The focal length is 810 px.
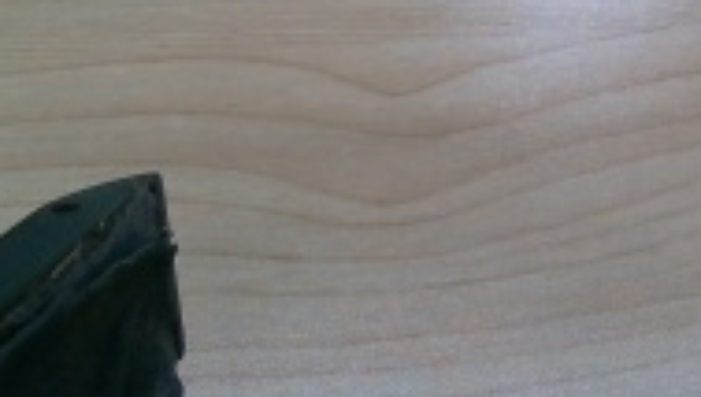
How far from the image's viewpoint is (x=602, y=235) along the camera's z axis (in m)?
0.13

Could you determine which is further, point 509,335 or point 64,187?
point 64,187

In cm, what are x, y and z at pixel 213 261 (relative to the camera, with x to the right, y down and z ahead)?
(-2.0, 1.0, 13.0)

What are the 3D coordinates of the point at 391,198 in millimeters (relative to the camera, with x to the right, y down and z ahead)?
(7, 0, 135)

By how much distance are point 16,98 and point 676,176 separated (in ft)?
0.39

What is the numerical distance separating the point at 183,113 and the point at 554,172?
66 mm

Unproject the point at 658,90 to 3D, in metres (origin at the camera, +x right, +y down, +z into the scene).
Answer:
(0.059, -0.021, 0.147)

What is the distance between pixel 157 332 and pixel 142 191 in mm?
15

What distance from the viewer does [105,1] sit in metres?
0.17

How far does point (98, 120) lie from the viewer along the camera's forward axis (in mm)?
149

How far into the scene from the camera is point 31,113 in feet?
0.50

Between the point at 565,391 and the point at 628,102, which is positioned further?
the point at 628,102

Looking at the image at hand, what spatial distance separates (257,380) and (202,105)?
5.5cm

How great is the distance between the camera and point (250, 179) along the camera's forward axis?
0.458ft

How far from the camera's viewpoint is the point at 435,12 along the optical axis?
6.38 inches

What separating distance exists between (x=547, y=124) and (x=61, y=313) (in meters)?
0.10

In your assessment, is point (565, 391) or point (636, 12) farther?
point (636, 12)

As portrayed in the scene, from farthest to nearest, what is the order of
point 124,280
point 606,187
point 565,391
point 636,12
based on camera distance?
point 636,12 → point 606,187 → point 565,391 → point 124,280

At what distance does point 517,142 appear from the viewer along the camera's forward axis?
141 millimetres

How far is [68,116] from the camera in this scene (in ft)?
0.49

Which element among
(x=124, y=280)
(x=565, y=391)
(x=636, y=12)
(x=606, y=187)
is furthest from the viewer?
(x=636, y=12)

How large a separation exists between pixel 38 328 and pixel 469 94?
0.315 feet

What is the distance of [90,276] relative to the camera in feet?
0.25
